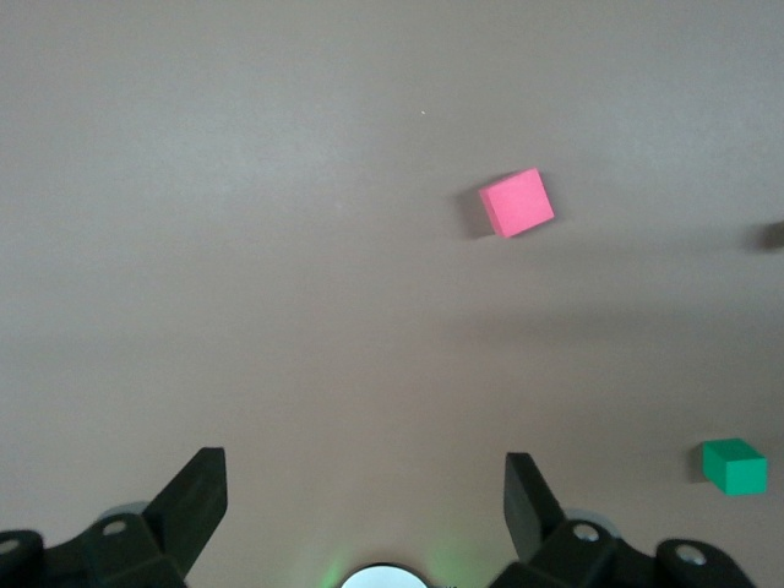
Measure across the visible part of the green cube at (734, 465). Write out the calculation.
Physical size ≈ 7.3 cm
Endpoints: (734, 439), (734, 495)
Size in the image = 495 − 439 = 56 px
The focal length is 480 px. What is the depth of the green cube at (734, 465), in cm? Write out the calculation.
Depth = focal length × physical size ÷ size in the image = 480 × 7.3 ÷ 56 = 62.6 cm
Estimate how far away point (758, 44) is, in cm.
53.4
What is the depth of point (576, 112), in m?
0.556
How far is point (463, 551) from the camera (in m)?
0.692
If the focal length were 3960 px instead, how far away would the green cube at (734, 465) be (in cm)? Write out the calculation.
Depth = focal length × physical size ÷ size in the image = 3960 × 7.3 ÷ 56 = 516.2 cm
